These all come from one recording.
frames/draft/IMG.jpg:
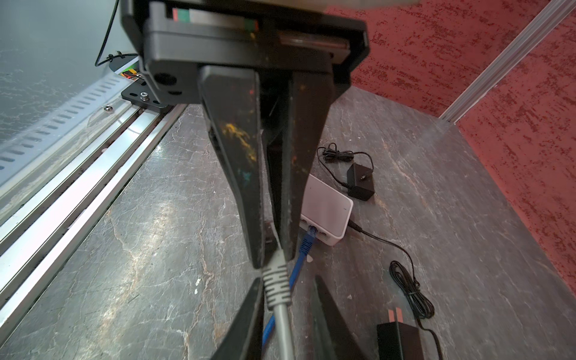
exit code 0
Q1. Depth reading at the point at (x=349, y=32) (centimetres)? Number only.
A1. 9.3

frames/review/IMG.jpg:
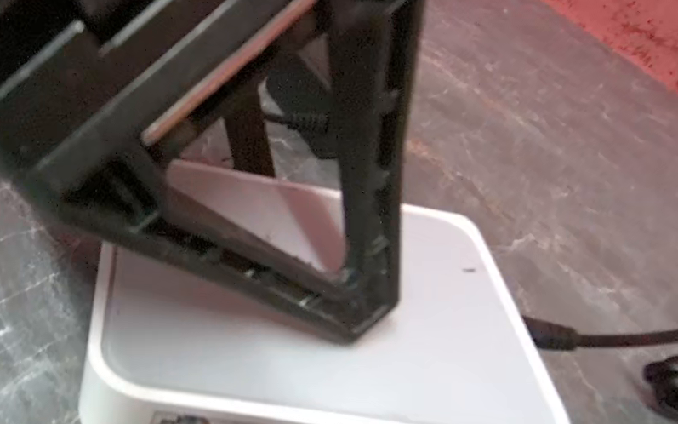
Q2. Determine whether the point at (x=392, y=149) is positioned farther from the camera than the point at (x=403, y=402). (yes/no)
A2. No

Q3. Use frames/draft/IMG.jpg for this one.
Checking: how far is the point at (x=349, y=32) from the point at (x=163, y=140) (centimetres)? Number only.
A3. 28.8

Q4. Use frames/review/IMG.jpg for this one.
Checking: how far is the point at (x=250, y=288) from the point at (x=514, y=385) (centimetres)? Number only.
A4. 7.0

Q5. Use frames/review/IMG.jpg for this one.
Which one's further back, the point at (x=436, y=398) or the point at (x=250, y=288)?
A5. point at (x=436, y=398)

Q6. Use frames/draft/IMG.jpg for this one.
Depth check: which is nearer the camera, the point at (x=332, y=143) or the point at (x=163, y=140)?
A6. point at (x=163, y=140)

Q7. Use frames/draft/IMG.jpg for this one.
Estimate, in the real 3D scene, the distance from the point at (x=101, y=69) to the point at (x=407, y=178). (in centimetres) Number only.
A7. 58.4

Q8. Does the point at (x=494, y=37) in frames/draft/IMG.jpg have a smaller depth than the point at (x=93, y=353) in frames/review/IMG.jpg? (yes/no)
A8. No

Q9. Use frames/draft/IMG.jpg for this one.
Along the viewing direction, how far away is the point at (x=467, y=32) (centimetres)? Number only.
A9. 53.4

